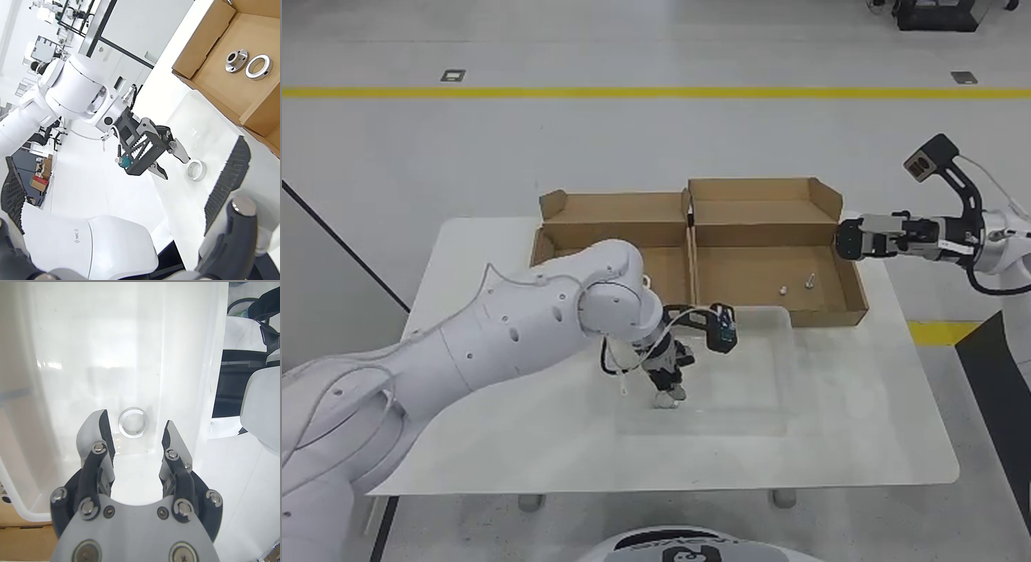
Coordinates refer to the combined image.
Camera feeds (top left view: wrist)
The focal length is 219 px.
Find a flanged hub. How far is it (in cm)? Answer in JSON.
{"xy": [236, 60], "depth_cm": 47.4}
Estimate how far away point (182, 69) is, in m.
0.604
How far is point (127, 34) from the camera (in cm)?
99.7
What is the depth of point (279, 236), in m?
0.313
